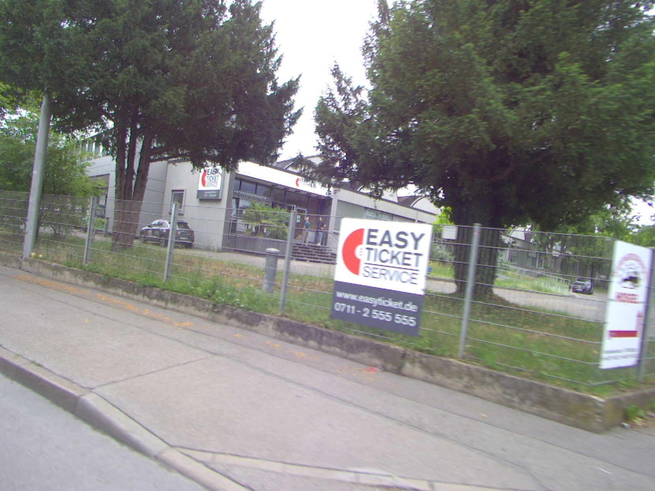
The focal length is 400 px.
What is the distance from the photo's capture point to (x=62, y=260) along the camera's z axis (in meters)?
8.40

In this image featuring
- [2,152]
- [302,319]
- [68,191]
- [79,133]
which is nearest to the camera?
[302,319]

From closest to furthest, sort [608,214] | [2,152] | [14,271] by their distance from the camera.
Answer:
[608,214], [14,271], [2,152]

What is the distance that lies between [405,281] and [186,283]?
3.86 metres

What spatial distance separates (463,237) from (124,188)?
8.82 metres

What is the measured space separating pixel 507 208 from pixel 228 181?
17.1 m

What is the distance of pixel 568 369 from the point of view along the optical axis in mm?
4545

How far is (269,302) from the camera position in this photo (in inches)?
247

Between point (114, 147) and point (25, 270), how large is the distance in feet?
17.2

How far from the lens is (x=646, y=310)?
4721mm

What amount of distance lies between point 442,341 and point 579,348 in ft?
6.25

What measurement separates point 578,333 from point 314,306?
4.67 metres

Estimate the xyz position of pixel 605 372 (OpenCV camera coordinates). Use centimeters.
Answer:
(298, 131, 444)

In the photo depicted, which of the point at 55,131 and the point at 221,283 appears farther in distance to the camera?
the point at 55,131

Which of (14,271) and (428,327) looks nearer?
(428,327)

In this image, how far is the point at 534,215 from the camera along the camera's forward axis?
8.48 m

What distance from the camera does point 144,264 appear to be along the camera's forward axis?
867 cm

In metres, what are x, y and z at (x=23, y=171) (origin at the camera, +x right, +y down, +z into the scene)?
(-8.47, -2.00, 10.95)

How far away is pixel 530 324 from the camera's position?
286 inches

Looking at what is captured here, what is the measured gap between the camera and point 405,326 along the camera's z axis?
4888 mm

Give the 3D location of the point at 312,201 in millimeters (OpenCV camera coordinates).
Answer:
(-1125, -3181, 30360)

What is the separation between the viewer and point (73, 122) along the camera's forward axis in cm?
1130

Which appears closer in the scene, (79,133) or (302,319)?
(302,319)
